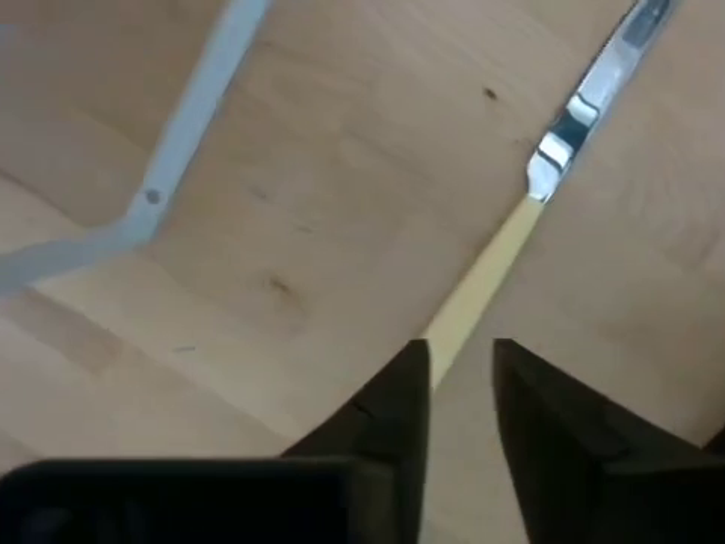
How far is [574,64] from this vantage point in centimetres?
20.2

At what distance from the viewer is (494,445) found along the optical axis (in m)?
0.256

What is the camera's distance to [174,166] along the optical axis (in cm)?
24.0

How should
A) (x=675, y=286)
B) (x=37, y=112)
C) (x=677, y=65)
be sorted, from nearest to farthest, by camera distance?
1. (x=677, y=65)
2. (x=675, y=286)
3. (x=37, y=112)

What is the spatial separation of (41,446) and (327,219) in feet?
0.706

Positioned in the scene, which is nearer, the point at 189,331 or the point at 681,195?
the point at 681,195

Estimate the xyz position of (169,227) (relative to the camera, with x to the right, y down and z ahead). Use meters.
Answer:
(-0.093, -0.022, 0.248)

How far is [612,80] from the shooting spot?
0.201 metres

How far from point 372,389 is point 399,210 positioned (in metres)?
0.160

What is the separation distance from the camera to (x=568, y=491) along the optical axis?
6.1 centimetres

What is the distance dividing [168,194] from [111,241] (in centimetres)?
4.0

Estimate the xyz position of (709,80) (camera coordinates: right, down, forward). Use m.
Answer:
(0.149, -0.083, 0.195)

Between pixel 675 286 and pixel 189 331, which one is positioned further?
pixel 189 331

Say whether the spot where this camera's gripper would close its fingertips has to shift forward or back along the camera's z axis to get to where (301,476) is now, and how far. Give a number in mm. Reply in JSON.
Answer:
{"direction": "back", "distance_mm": 73}

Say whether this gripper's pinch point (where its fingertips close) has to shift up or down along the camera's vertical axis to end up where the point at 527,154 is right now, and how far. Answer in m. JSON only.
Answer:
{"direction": "up", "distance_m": 0.073}

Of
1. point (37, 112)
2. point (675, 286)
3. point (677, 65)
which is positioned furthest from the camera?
point (37, 112)

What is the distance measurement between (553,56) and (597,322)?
0.126 meters

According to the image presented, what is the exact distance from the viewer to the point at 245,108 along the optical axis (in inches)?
8.96

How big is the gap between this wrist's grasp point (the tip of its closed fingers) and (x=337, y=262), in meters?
0.140

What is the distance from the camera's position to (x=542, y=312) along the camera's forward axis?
233 mm

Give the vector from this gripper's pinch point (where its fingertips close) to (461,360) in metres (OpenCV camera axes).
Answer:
(0.029, 0.025, 0.137)

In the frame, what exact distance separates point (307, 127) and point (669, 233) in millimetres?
175

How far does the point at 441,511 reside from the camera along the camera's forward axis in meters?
0.272

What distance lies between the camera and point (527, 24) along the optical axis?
200 mm

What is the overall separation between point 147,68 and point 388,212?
12.6cm

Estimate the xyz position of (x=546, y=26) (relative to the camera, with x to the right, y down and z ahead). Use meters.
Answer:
(0.078, -0.104, 0.200)
